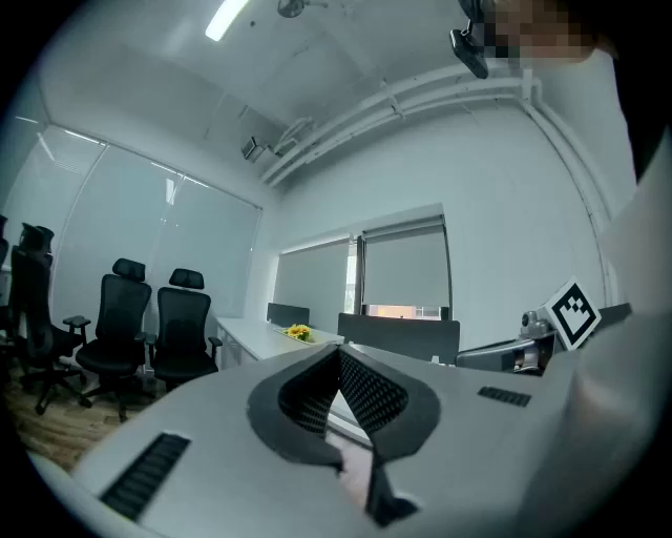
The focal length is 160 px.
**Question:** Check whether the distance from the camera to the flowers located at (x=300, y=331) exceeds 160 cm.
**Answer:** No

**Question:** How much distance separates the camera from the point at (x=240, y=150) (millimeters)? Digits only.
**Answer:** 1857

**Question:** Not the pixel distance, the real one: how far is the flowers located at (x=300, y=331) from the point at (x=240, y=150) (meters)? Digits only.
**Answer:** 2.667

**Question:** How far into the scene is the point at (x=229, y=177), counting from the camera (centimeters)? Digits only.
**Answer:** 176.0

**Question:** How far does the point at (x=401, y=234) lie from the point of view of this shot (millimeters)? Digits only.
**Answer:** 1267

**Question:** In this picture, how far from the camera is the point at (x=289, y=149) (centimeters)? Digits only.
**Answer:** 194.2

